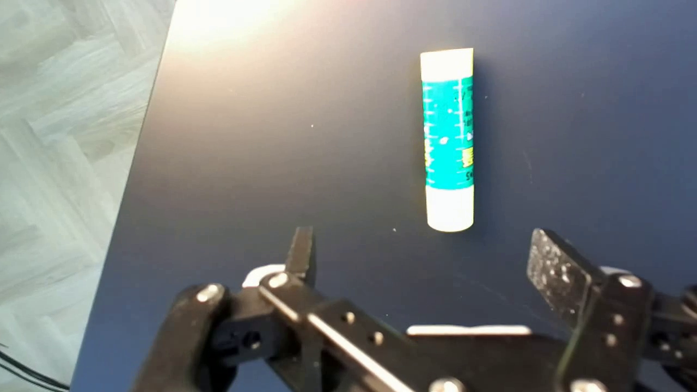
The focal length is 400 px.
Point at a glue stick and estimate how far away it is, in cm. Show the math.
Position in the image: (449, 136)
Opposite edges: (446, 50), (448, 232)
Apparent size = √((448 - 446)² + (232 - 50)²) = 182 px
True size ≈ 11.6 cm
Distance from the camera = focal length × true size / apparent size = 400 × 11.6 / 182 = 25.5 cm
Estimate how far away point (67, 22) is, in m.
1.075
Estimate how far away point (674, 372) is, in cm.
11.4
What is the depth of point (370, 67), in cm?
27.4
